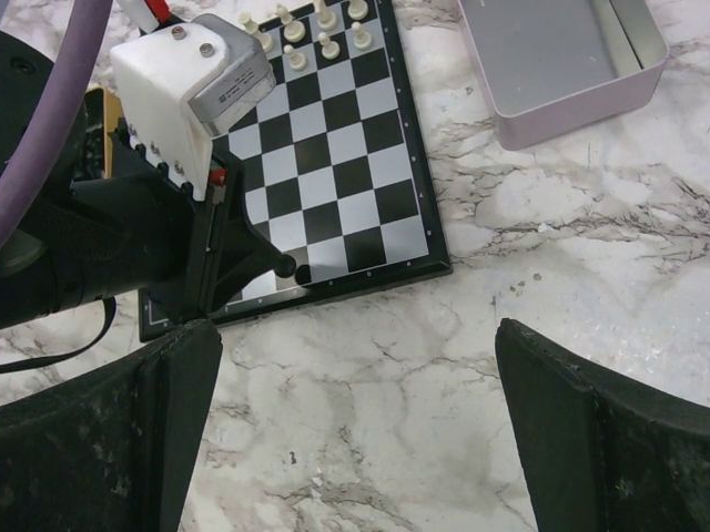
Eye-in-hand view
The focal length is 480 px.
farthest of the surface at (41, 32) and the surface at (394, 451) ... the surface at (41, 32)
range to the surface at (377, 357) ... 37.0 cm
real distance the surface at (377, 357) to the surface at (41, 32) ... 60.2 cm
